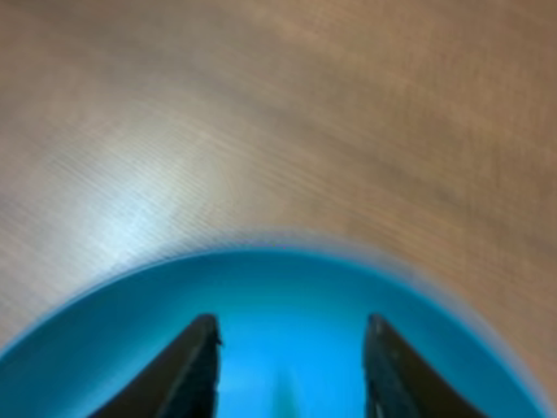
- By how much should the gripper move forward to bring its tips level with the light blue bowl @ (x=291, y=295) in cm?
- Around 6.4 cm.
